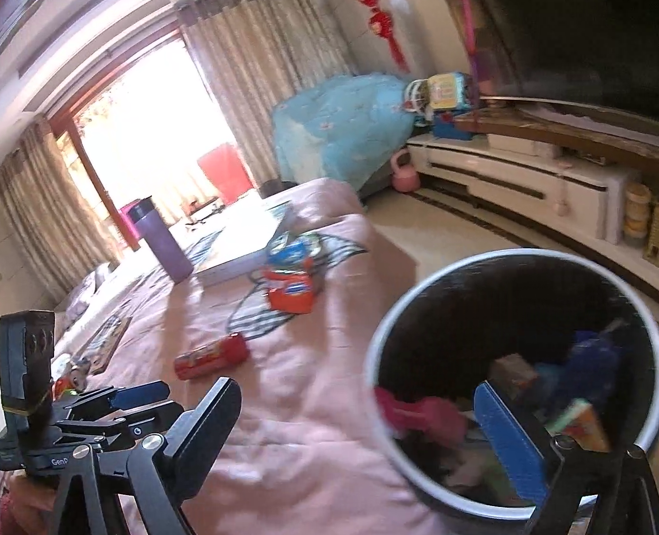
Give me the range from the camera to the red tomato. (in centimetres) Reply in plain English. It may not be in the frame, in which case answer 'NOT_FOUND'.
NOT_FOUND

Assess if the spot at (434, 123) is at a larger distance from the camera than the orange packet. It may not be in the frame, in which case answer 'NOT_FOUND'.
Yes.

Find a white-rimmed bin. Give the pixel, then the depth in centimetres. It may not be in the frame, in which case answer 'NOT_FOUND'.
(515, 252), 19.3 cm

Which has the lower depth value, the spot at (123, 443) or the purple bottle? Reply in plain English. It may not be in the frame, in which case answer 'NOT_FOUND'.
the spot at (123, 443)

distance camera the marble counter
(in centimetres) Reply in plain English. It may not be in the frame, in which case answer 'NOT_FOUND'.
NOT_FOUND

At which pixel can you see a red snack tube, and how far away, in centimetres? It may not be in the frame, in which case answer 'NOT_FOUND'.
(211, 356), 26.0 cm

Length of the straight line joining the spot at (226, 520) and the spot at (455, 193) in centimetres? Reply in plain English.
Straight line: 142.6 cm.

